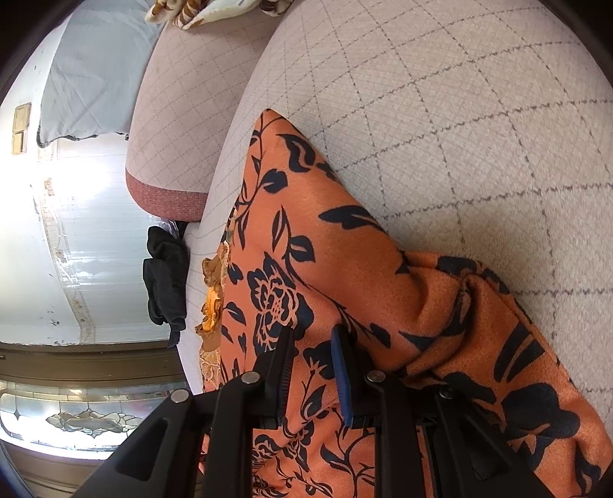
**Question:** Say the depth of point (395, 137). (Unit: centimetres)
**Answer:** 9.6

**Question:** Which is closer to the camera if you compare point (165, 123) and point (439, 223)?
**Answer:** point (439, 223)

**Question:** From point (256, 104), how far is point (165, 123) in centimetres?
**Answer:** 21.3

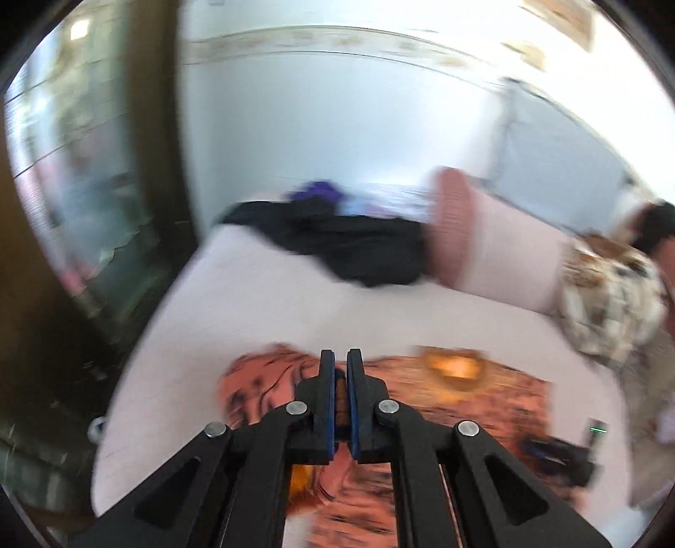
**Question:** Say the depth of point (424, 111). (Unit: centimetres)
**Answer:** 57.8

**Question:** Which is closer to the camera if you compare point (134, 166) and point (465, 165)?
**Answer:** point (134, 166)

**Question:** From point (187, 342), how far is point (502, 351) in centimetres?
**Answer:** 64.0

